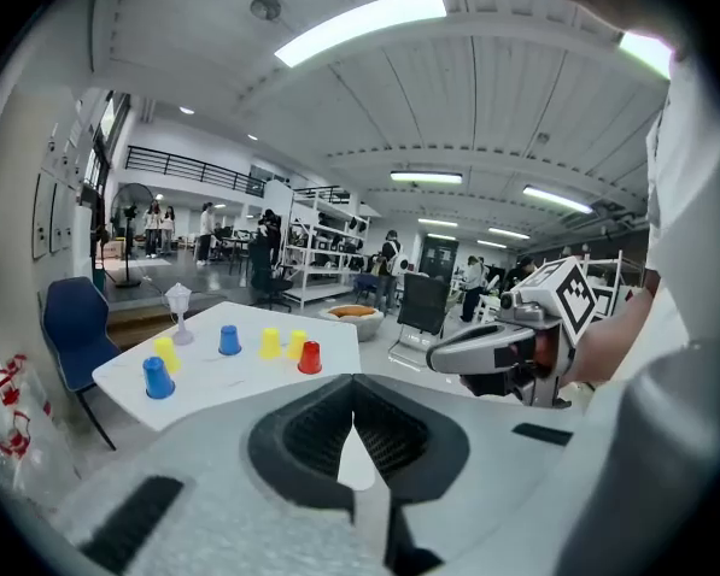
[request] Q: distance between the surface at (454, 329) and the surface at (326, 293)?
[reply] 2.62 metres
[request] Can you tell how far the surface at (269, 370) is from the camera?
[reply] 0.45 metres
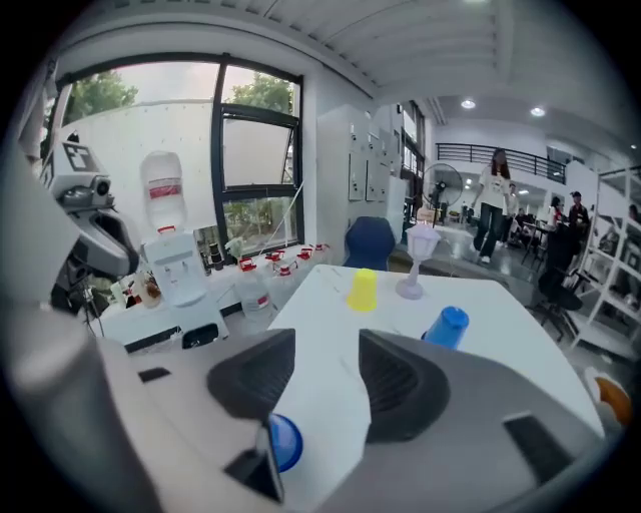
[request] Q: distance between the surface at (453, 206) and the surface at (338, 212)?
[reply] 5.31 metres
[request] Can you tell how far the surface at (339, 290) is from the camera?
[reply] 0.40 metres
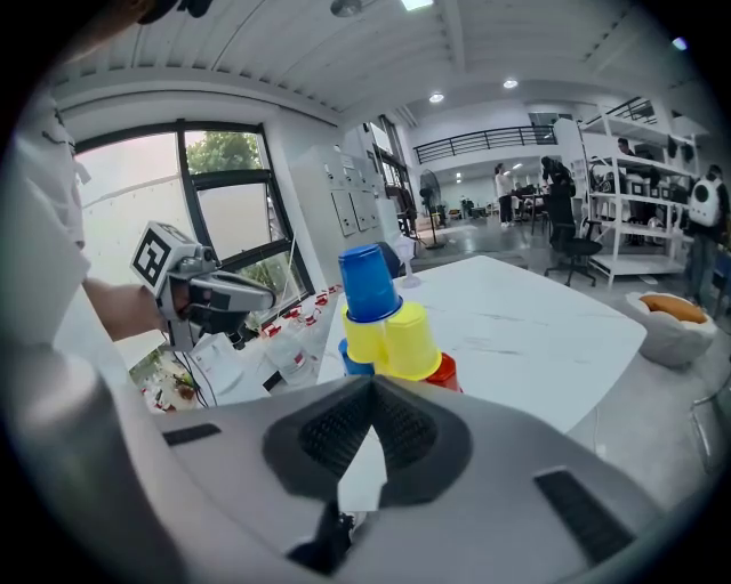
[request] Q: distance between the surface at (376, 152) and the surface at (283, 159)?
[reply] 3.11 metres
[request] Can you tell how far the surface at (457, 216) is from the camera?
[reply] 4.95 metres
